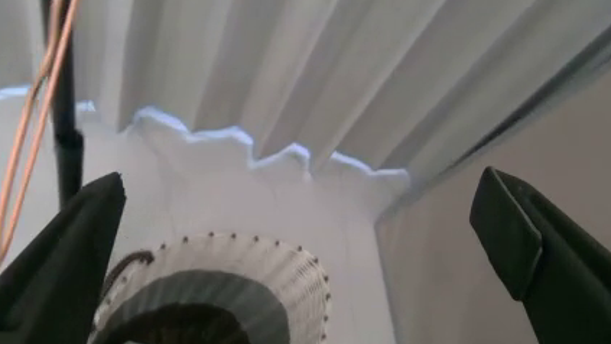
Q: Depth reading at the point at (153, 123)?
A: roughly 52.2 in
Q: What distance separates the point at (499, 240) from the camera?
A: roughly 7.8 in
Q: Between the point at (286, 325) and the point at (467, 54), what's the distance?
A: roughly 30.0 in
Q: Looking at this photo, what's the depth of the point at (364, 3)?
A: roughly 40.3 in
